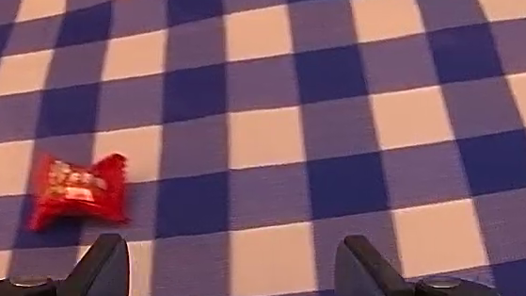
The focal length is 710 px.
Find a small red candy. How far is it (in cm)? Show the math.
Location: (67, 189)
Edges: (33, 192), (125, 189)
Apparent size = sqrt((125 - 33)^2 + (192 - 189)^2) = 92 px
Real size: about 3.5 cm
Depth = focal length * real size / apparent size = 710 * 3.5 / 92 = 27.0 cm
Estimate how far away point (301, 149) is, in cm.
26.2
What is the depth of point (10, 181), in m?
0.276
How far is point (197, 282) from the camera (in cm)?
22.9
